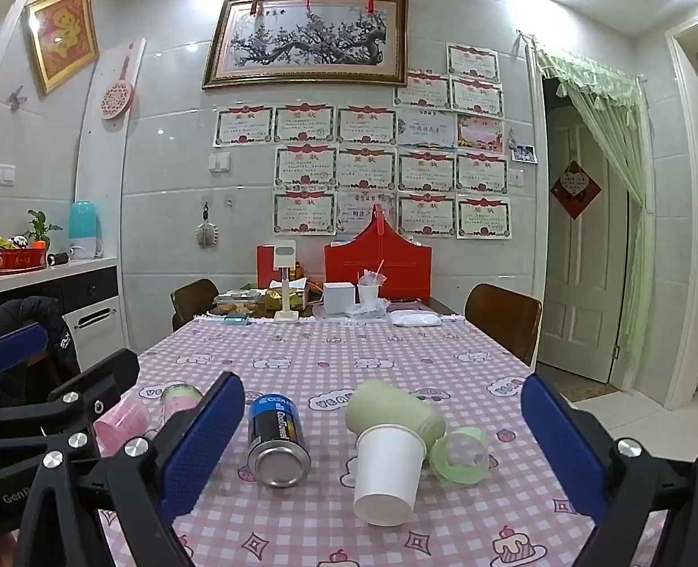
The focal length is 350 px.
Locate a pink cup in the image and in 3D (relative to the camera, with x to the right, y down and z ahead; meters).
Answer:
(122, 424), at (-0.284, 0.173, 0.336)

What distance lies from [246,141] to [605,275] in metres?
2.299

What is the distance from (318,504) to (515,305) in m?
0.888

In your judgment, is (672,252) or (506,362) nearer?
(506,362)

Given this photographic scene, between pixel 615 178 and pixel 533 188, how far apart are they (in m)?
0.871

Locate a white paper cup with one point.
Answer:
(386, 475)

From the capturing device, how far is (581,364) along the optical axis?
6.691ft

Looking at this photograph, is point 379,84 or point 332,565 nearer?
point 332,565

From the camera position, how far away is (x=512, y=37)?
1370 millimetres

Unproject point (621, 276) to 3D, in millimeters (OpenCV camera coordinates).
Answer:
(1757, -38, 1740)

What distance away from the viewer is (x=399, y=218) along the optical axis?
4.955 ft

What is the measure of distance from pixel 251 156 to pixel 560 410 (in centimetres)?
157.9

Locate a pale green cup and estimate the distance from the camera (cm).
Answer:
[392,410], 37.8 cm

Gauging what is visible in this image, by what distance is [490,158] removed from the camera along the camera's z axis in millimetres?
1475

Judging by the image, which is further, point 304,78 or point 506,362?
point 304,78

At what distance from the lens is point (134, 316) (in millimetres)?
1541

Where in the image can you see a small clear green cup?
(459,455)

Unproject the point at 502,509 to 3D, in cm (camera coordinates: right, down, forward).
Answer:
(14.8, 23.0, 27.0)

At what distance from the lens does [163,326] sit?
5.092ft

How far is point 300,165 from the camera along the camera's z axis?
1464mm

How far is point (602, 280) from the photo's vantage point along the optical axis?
1.881m
